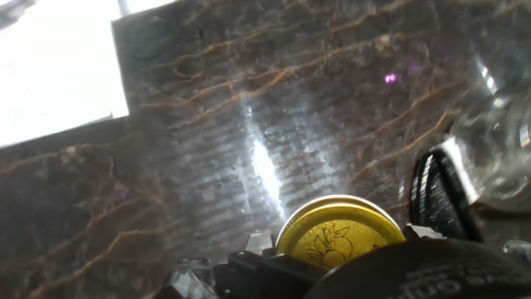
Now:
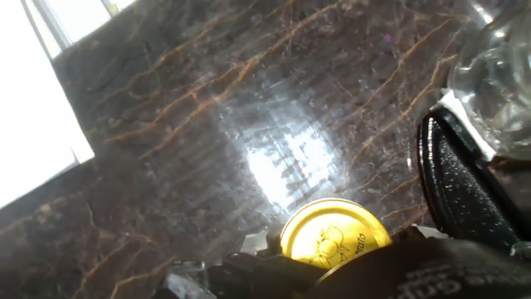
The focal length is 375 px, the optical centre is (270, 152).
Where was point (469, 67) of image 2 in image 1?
[471, 122]
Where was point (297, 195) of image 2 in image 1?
[300, 194]
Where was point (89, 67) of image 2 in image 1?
[143, 37]
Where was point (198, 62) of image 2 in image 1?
[241, 59]
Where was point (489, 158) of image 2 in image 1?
[471, 201]
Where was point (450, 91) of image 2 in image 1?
[453, 137]
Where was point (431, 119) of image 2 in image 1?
[431, 156]
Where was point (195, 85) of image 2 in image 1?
[234, 77]
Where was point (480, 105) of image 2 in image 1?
[474, 155]
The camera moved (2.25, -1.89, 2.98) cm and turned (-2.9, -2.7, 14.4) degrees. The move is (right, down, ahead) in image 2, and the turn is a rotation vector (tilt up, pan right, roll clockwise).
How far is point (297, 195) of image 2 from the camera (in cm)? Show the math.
Same point in image 1: (300, 194)
Lens distortion: small
Without the rotation = (300, 194) rotated by (2.9, 2.7, -14.4) degrees = (325, 164)
Parallax in y = 164 − 195 = -31 px
Pixels from centre = 164 − 152 = 12 px
Depth = (focal length × move down − pixels from centre × move ahead) / parallax = (375 × (-1.89) − 12 × 2.98) / (-31) = (-708.75 − 35.76) / (-31) = -744.51 / (-31) = 24.0 cm
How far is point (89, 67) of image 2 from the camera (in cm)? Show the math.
Same point in image 1: (143, 37)
Lens distortion: small
Without the rotation = (143, 37) rotated by (2.9, 2.7, -14.4) degrees = (134, 51)
Parallax in x = 134 − 89 = 45 px
Pixels from centre = 134 − 270 = -136 px
Depth = (focal length × move right − pixels from centre × move ahead) / parallax = (375 × 2.25 − (-136) × 2.98) / 45 = (843.75 − (-405.28)) / 45 = 1249.03 / 45 = 27.8 cm
